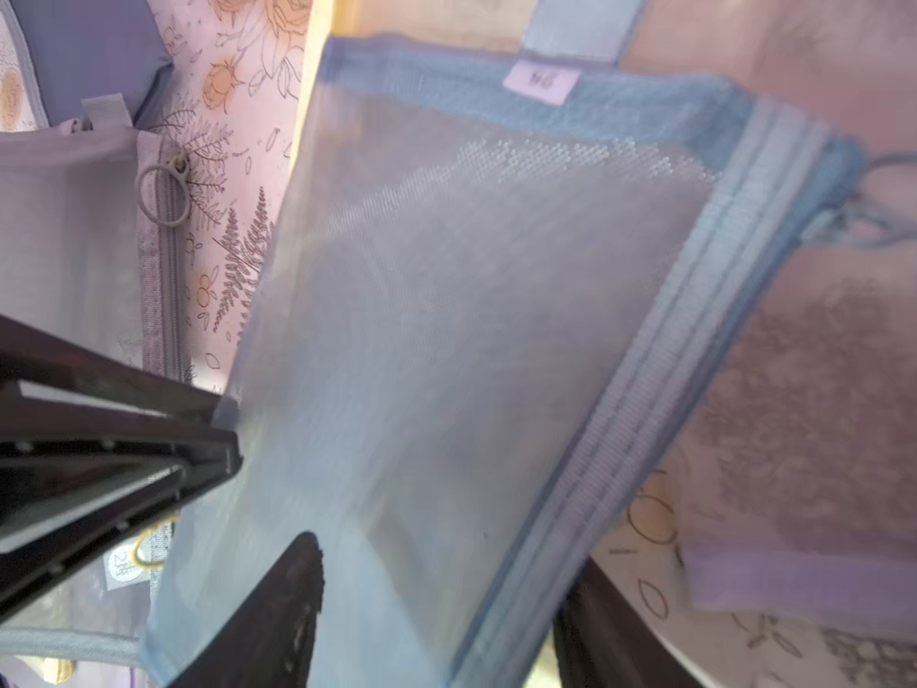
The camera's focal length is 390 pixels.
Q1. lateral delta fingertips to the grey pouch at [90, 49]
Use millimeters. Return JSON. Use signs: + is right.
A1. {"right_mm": -186}

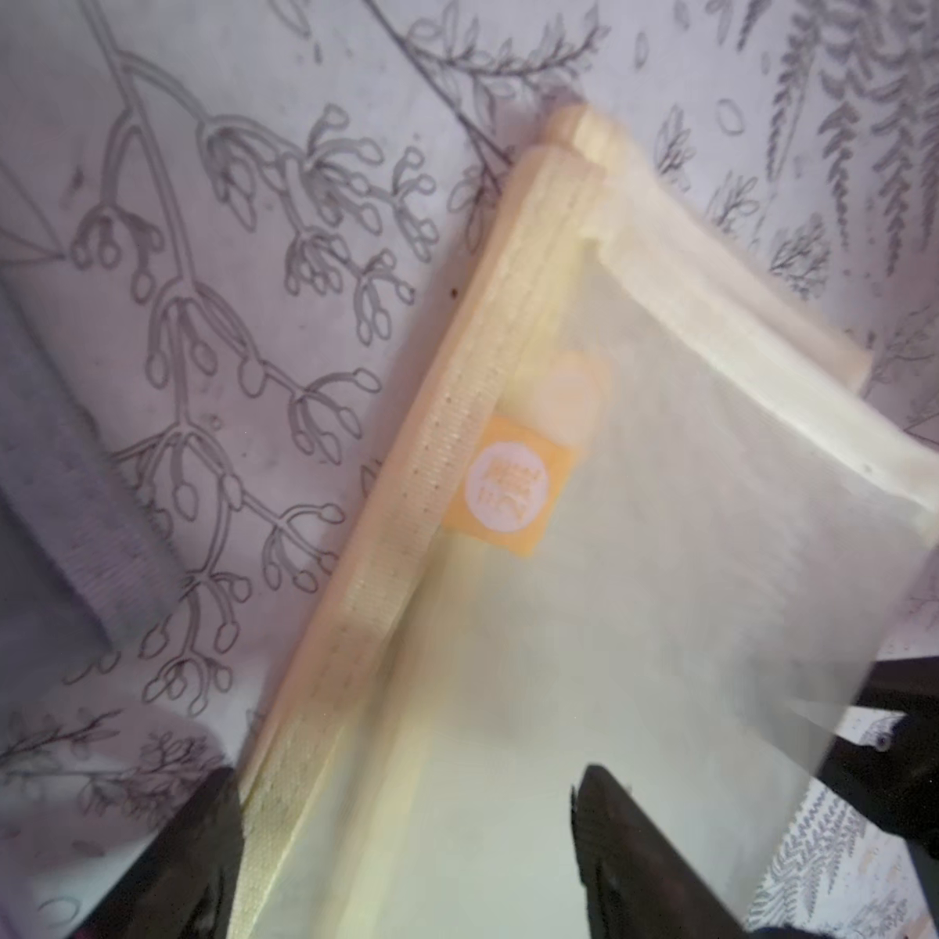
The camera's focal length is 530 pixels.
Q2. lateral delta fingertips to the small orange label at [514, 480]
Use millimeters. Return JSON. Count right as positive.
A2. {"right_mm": 20}

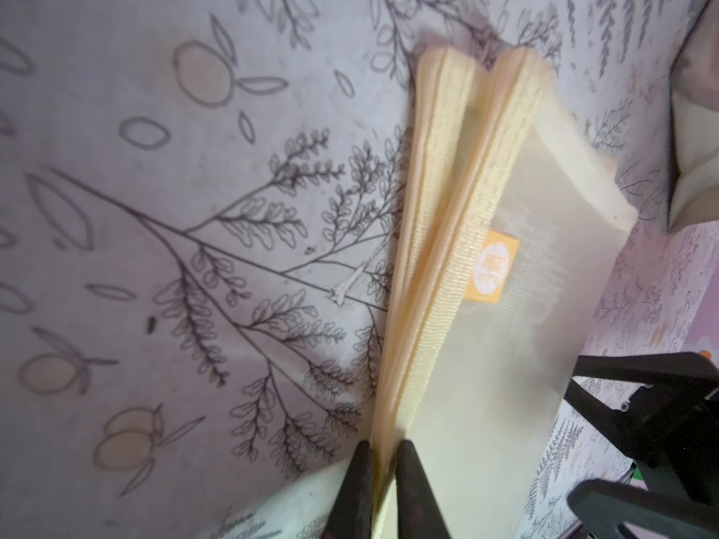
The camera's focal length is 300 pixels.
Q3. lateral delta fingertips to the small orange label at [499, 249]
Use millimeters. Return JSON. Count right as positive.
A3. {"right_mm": 38}

